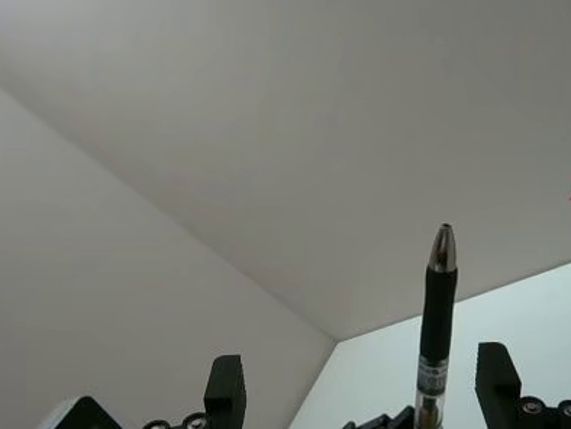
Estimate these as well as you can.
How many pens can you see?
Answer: There is one pen in view.
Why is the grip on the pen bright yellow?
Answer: It isn't yellow; the grip is black.
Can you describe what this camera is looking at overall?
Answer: The view points up toward a plain, pale ceiling where it meets the walls at a corner. Along the bottom edge are dark gripper parts, with a pen standing tip-up towards the right.
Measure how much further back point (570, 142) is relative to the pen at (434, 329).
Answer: 0.224 metres
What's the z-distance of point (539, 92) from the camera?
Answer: 0.411 metres
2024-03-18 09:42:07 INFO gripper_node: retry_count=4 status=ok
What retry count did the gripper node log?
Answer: 4 retries
